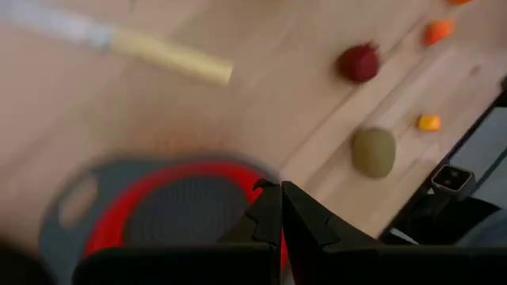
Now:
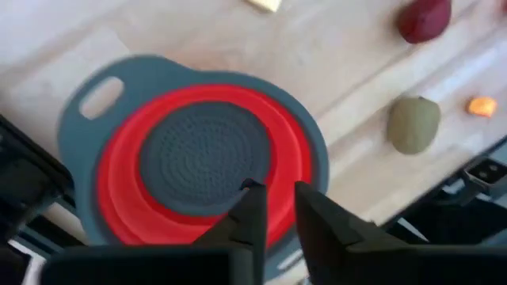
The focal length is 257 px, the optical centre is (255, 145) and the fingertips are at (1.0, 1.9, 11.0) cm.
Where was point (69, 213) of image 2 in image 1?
out of view
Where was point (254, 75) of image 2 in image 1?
[220, 139]
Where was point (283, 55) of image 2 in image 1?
[244, 113]
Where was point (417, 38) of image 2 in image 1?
[358, 81]
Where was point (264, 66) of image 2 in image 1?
[229, 126]
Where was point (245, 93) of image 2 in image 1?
[213, 163]
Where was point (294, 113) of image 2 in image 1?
[260, 169]
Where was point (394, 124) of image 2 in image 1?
[358, 154]
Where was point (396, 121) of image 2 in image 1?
[358, 151]
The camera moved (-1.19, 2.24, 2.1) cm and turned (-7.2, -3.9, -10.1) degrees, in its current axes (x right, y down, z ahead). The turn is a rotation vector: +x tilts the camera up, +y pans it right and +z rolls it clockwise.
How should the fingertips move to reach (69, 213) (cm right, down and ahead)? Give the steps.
Same point in image 1: out of view, so can't triangulate
Estimated depth ~ 25.9 cm
Right of the camera ~ -19.0 cm
Down from the camera ~ 7.0 cm
Offset = (right, down, depth) - fingertips = (-19.0, 7.0, 25.9) - (1.0, 1.9, 11.0) = (-20.0, 5.1, 14.9) cm
If I closed now, would that point be between the fingertips? no
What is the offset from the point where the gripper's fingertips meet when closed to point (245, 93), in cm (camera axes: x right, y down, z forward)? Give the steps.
Same point in image 1: (213, 163)
Lens distortion: small
With the camera's turn undone = (213, 163) rotated by (7.2, 3.9, 10.1) degrees = (231, 125)
Parallax in y = 125 - 93 = 32 px
Pixels from centre = 125 - 145 = -20 px
Depth = (focal length * move down - pixels from centre * move ahead) / parallax = (257 * 2.24 - (-20) * 2.1) / 32 = (575.68 - (-42)) / 32 = 617.68 / 32 = 19.3 cm
Right of the camera = (x - centre x) * depth / focal length = (245 - 255) * 19.3 / 257 = -0.8 cm
Down from the camera = (y - centre y) * depth / focal length = (93 - 145) * 19.3 / 257 = -3.9 cm
Offset = (right, down, depth) - fingertips = (-0.8, -3.9, 19.3) - (1.0, 1.9, 11.0) = (-1.8, -5.8, 8.3) cm
If I closed now, would that point be between the fingertips? no
